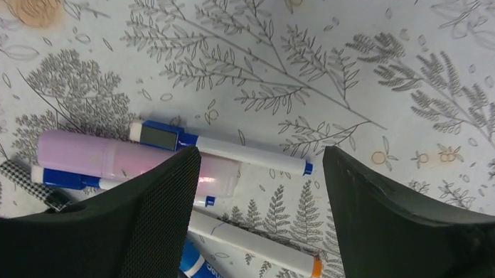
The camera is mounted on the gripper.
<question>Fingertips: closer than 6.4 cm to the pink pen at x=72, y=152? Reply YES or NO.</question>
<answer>NO</answer>
